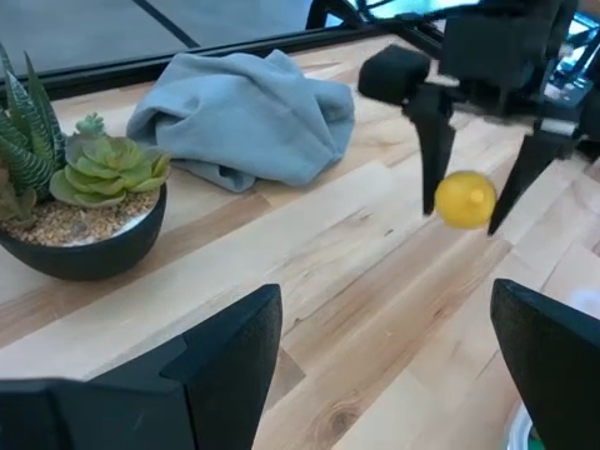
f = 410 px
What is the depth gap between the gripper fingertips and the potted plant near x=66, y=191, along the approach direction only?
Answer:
0.134 m.
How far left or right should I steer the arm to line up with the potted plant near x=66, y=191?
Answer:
0.177 m left.
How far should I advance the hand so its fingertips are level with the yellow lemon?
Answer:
0.174 m.
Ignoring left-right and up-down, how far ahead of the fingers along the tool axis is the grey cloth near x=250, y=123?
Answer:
0.279 m.
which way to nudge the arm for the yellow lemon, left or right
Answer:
Right.
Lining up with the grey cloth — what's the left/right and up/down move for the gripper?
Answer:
0.099 m left / 0.021 m up.
